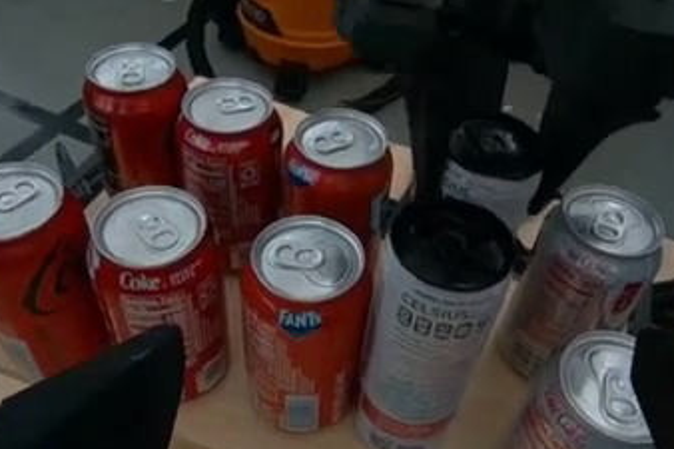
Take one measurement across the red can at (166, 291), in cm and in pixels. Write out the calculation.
True size: about 6.0 cm
Endpoints: (104, 311), (222, 275)
Apparent size = sqrt((222 - 104)^2 + (311 - 275)^2) = 123 px
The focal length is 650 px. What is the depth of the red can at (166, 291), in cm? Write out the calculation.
Distance = focal length * true size / apparent size = 650 * 6.0 / 123 = 31.7 cm
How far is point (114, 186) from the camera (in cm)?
43.7
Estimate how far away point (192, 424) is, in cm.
37.5
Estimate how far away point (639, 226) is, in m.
0.345
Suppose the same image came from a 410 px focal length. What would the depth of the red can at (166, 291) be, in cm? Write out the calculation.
Distance = focal length * true size / apparent size = 410 * 6.0 / 123 = 20.0 cm
